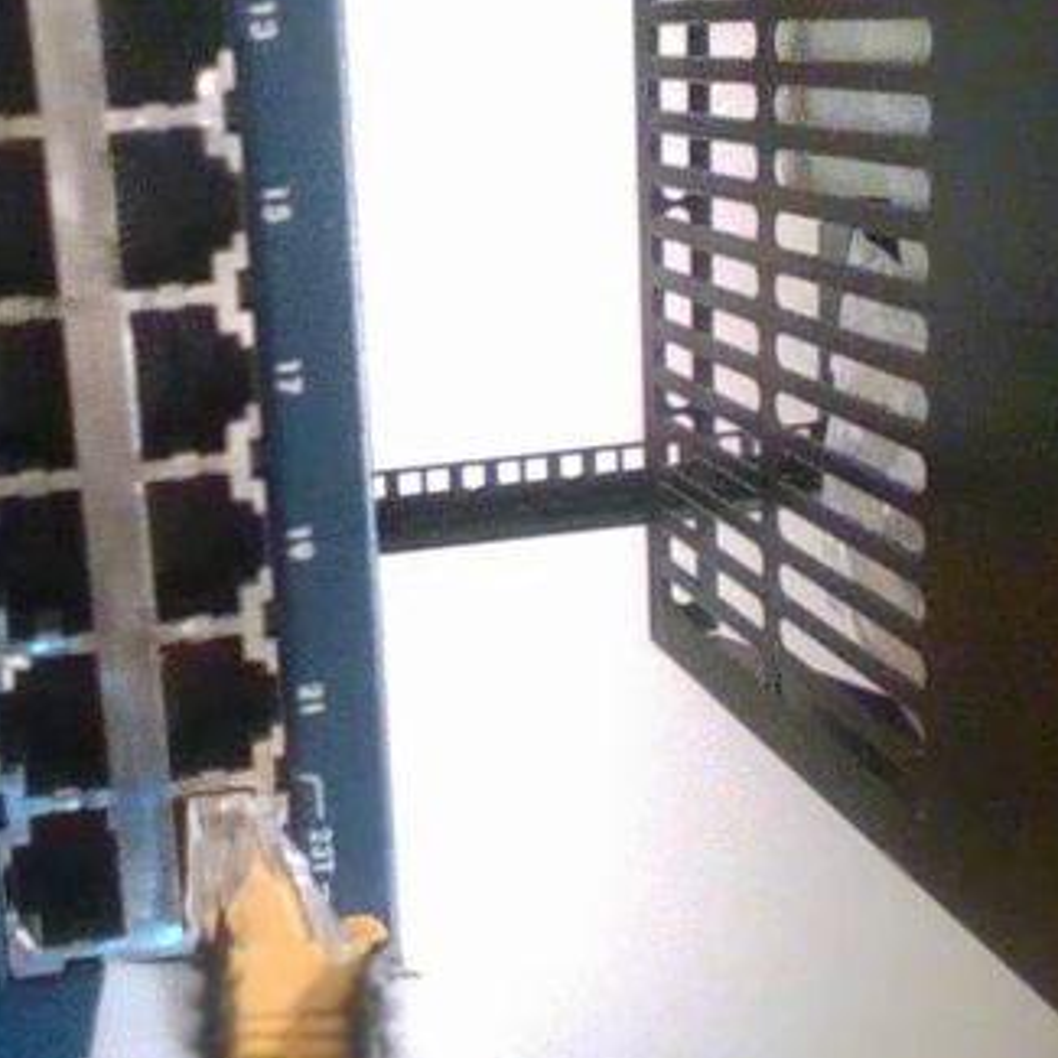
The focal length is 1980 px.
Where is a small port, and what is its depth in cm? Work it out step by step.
Location: (196, 385)
Edges: (188, 310), (200, 453)
Size in the image = √((200 − 188)² + (453 − 310)²) = 144 px
Actual size ≈ 1.2 cm
Depth = focal length × actual size ÷ size in the image = 1980 × 1.2 ÷ 144 = 16.5 cm
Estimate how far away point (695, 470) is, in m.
0.547
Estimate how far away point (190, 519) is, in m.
0.165
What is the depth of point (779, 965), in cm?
290.3
